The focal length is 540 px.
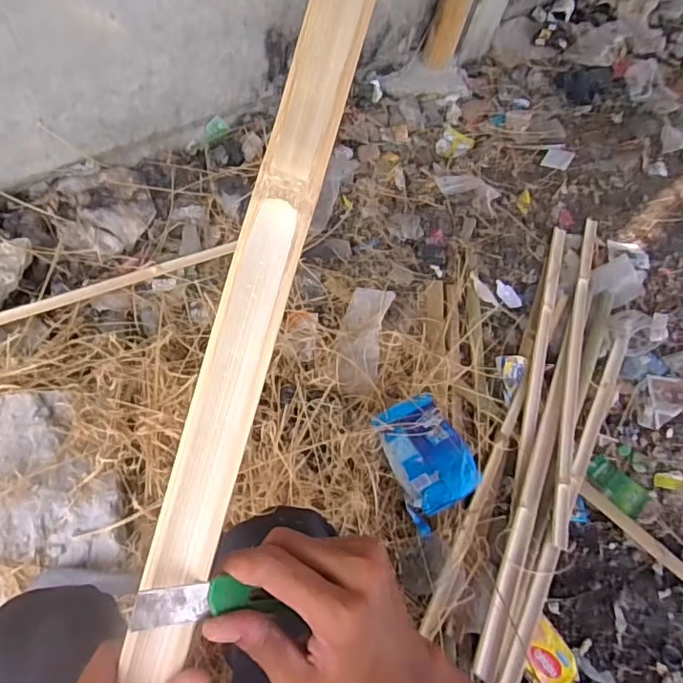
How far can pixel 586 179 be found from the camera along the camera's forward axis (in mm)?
1507

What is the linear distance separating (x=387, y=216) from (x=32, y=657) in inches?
45.95

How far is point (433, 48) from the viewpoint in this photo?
1637 millimetres

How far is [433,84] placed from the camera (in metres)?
1.654

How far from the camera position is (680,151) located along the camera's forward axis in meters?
1.579

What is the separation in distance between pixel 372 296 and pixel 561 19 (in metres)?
1.392

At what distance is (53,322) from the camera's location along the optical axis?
0.985 metres

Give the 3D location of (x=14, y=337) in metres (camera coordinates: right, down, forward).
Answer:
(-0.579, -0.006, 0.934)

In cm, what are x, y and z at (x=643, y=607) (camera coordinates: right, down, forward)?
(49.7, 44.0, 93.0)

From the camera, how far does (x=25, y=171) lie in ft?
3.586

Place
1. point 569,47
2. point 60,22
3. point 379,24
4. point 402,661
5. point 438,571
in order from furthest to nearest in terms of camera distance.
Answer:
1. point 569,47
2. point 379,24
3. point 60,22
4. point 438,571
5. point 402,661

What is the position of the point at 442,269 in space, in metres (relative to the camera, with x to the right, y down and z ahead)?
(0.229, -0.163, 1.260)

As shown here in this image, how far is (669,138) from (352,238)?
1.004m

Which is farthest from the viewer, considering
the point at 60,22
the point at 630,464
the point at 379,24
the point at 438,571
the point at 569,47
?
the point at 569,47

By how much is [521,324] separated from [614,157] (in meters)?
0.685

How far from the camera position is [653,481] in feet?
3.488

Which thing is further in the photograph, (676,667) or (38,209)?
(38,209)

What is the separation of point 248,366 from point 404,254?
104.0cm

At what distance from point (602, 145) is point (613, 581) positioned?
1185 millimetres

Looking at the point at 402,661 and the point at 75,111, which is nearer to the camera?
the point at 402,661

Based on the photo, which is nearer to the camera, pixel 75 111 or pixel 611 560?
pixel 611 560

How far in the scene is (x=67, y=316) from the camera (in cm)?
99.9

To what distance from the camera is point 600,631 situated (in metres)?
0.893
